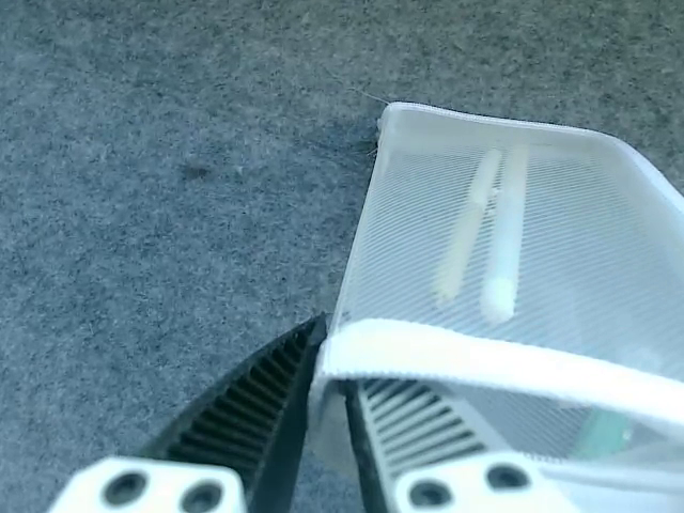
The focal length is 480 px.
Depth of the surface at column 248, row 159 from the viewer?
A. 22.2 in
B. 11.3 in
B
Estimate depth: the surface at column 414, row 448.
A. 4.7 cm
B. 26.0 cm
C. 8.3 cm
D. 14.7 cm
C
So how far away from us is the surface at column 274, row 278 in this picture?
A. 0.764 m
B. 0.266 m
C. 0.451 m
B
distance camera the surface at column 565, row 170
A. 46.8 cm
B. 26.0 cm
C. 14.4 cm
B
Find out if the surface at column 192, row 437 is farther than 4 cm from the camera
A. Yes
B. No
A
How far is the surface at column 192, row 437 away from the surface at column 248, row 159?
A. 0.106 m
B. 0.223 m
B
